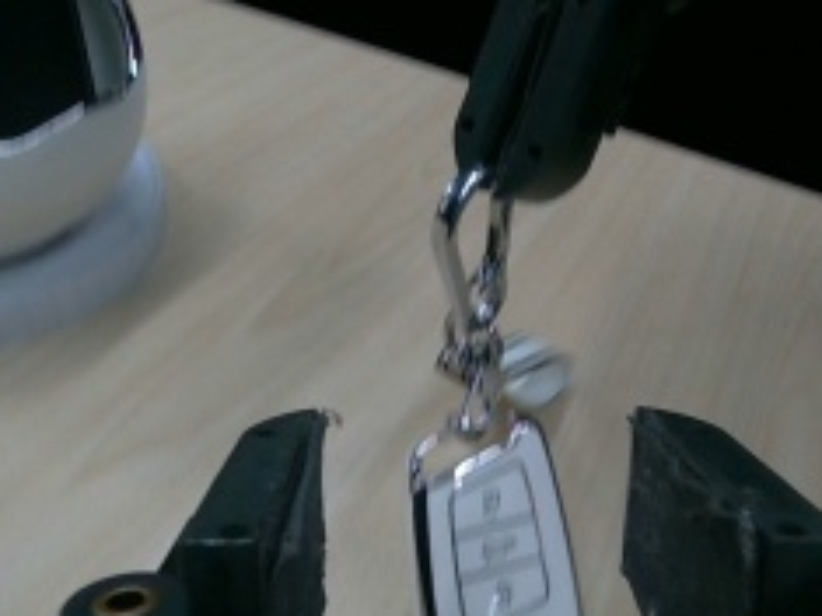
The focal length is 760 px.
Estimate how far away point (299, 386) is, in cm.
25.8
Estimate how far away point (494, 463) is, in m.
0.184
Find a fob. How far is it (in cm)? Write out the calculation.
Position in the image: (494, 575)
Opposite edges: (416, 576), (568, 551)
Span in the image = √((568 - 416)² + (576 - 551)²) = 154 px
Physical span ≈ 3.8 cm
Depth = focal length × physical span / span in the image = 760 × 3.8 / 154 = 18.8 cm
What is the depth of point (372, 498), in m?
0.230
